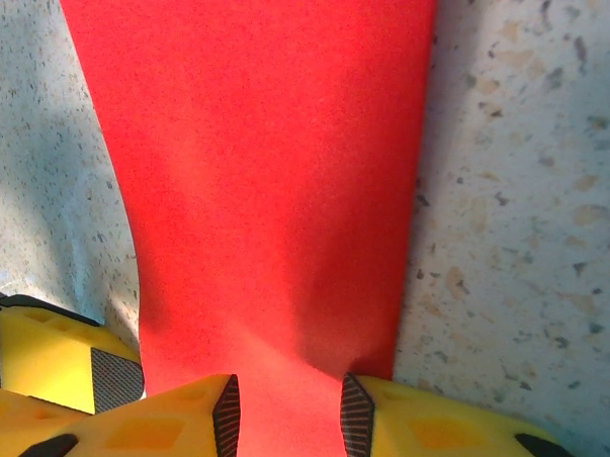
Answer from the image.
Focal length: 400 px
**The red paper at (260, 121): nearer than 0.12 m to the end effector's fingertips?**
Yes.

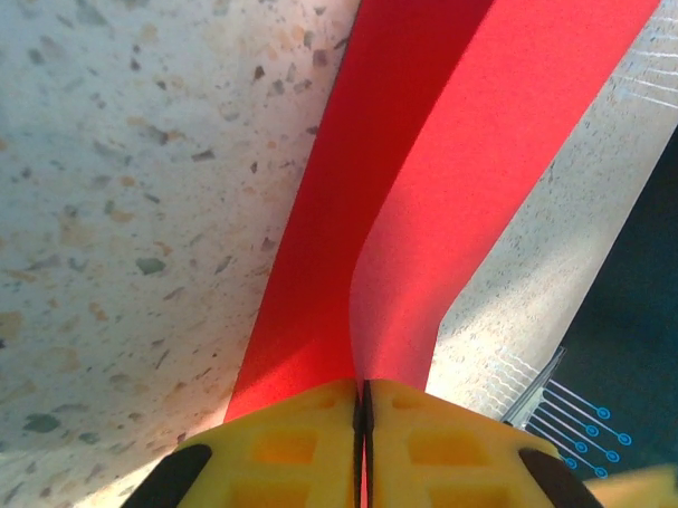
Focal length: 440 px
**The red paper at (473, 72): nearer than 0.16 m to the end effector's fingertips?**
Yes.

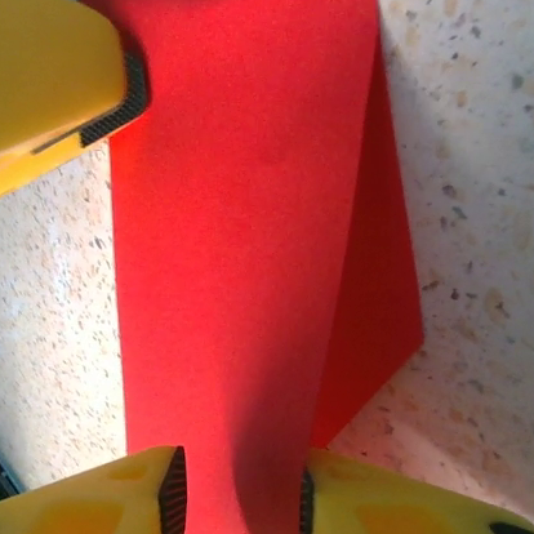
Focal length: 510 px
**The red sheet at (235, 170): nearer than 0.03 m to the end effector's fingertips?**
No.

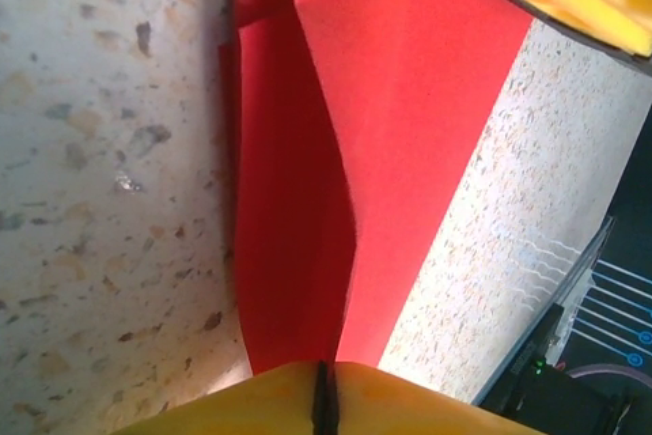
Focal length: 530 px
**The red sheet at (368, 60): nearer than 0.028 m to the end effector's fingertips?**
No.

